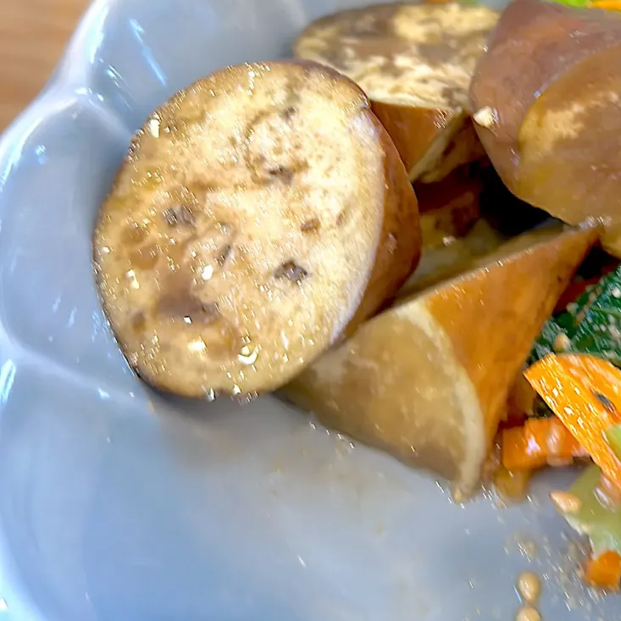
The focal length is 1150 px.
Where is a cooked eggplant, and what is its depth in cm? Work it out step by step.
Position in the image: (254, 228)
Endpoints: (140, 374), (358, 88)
Size in pixels = √((358 - 140)² + (374 - 88)²) = 360 px
True size ≈ 4.4 cm
Distance from the camera = focal length · true size / size in pixels = 1150 · 4.4 / 360 = 14.1 cm
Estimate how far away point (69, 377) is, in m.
0.135
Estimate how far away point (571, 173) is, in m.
0.148
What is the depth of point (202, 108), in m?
0.147
